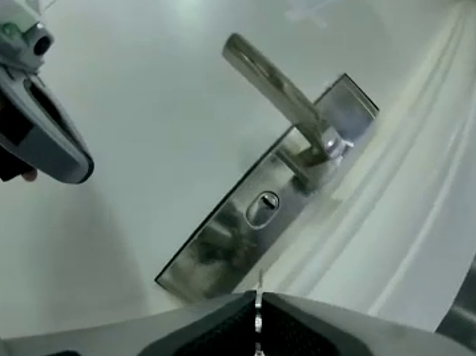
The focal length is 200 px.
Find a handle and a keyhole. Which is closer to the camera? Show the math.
Handle: pixel (278, 101), depth ≈ 15.2 cm
Keyhole: pixel (262, 209), depth ≈ 20.2 cm
Comparison: 15.2 < 20.2
Closer to the camera: handle
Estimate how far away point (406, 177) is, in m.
0.20
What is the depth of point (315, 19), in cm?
22.5
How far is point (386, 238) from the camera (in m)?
0.19
